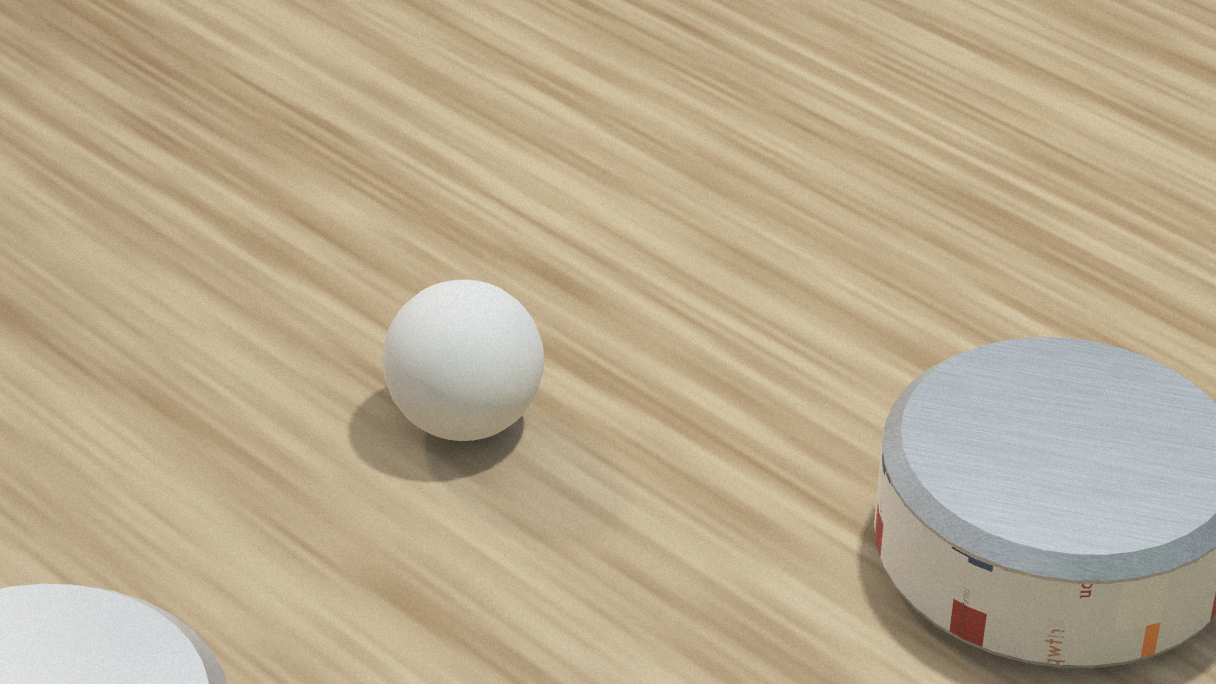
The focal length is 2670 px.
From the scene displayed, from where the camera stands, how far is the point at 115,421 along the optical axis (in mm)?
670

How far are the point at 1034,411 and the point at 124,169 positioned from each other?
0.920 ft

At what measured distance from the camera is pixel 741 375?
0.69m

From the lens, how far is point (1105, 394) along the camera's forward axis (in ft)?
2.05

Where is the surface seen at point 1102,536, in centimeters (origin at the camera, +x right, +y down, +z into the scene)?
(10.9, 4.3, 58.8)

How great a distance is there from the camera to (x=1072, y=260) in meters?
0.73

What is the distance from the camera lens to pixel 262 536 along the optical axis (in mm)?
637

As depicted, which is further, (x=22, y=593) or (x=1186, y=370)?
(x=1186, y=370)

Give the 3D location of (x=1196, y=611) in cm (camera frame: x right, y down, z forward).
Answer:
(13.3, 6.1, 60.1)

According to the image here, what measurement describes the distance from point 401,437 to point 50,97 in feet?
0.62

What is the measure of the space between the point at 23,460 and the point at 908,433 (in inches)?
8.58

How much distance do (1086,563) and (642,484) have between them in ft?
0.39

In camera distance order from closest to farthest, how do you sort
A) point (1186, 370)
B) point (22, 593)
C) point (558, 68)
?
1. point (22, 593)
2. point (1186, 370)
3. point (558, 68)

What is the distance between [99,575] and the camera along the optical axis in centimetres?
62.6

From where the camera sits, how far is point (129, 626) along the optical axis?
1.848 ft

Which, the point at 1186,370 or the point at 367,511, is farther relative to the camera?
the point at 1186,370

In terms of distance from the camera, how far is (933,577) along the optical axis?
1.976 ft

